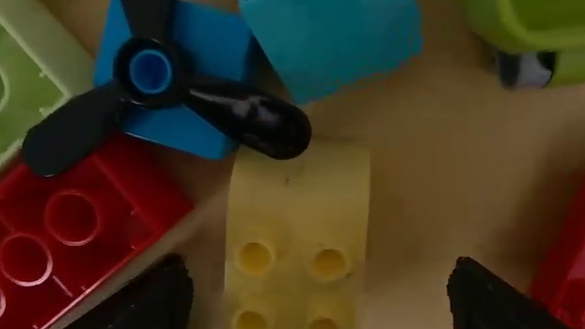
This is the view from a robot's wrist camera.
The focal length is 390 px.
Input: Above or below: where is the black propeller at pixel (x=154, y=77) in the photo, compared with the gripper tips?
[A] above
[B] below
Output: [A] above
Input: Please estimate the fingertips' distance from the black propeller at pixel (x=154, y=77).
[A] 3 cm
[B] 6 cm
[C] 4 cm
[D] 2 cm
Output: [B] 6 cm
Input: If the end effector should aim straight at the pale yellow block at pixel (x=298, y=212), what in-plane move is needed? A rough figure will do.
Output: Left: 0 cm / up: 2 cm.
